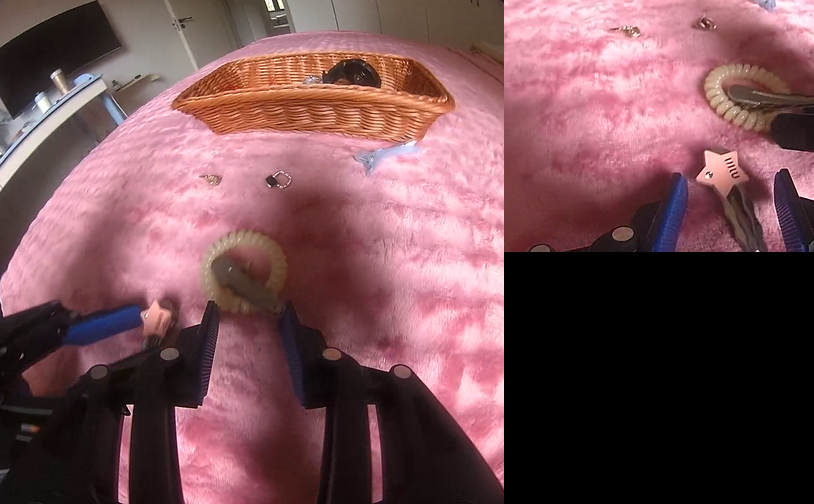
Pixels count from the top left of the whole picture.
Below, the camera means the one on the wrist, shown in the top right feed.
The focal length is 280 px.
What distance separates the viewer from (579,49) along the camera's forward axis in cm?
19.4

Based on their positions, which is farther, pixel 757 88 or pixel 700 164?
pixel 757 88

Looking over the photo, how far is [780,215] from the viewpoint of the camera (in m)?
0.097

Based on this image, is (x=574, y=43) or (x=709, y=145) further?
(x=574, y=43)

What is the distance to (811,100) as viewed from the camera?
0.483 ft

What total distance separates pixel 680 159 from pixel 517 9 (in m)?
0.220

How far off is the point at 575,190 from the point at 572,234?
2.1cm

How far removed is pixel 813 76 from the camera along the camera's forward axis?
0.595 ft

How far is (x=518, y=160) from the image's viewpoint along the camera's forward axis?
13.8cm

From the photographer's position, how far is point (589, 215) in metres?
0.121

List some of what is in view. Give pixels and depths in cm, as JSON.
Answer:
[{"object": "star hair clip", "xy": [732, 200], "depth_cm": 12.0}]

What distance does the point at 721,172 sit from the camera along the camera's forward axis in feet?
0.413

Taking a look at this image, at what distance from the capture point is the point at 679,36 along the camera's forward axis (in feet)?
0.675

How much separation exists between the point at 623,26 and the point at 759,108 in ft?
0.412

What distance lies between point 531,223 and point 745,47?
0.182 meters

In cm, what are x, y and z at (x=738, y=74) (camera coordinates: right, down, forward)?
(5.1, -3.4, 17.7)

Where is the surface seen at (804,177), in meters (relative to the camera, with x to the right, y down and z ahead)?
(0.073, 0.028, 0.130)

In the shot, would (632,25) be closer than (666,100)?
No
